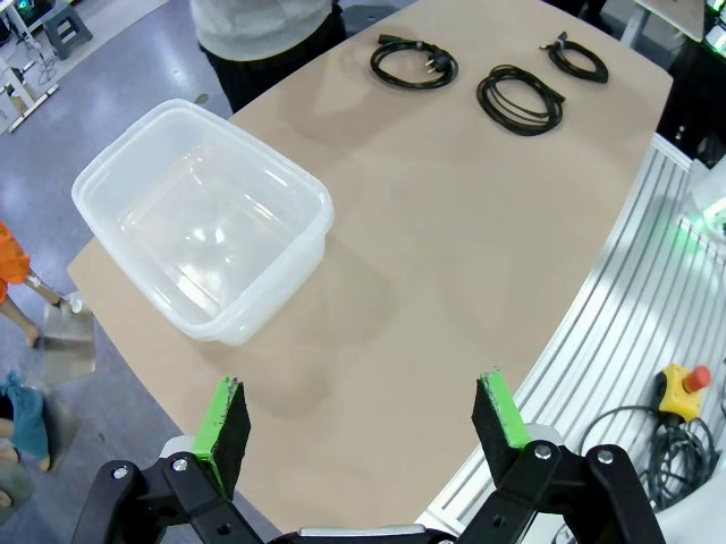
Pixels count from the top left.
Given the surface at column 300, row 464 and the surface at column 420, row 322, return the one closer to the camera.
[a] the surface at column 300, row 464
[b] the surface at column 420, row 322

[a]

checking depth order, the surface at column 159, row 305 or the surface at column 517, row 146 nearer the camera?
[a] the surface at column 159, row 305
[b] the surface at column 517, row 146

[a]

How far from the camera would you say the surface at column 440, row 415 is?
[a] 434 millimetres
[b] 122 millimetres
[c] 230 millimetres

[a]

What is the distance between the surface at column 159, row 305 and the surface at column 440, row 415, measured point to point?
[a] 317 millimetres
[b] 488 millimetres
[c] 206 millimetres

[a]

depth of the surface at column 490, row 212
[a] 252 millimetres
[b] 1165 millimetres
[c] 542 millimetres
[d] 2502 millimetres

[c]

